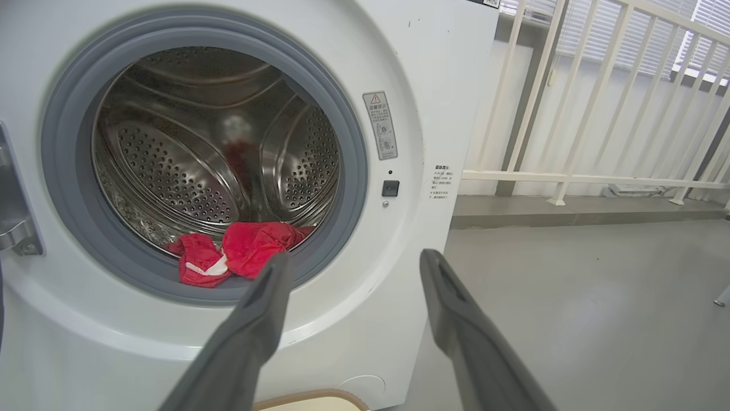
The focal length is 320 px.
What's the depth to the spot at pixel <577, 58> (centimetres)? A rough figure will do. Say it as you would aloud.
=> one hundred fifty-one centimetres
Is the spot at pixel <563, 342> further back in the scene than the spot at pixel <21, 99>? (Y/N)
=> Y
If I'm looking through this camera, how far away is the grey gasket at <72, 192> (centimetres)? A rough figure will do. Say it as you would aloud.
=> thirty-one centimetres
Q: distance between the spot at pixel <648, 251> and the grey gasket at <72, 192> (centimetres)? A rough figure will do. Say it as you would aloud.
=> two hundred four centimetres
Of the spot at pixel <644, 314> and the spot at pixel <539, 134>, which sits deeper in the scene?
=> the spot at pixel <539, 134>
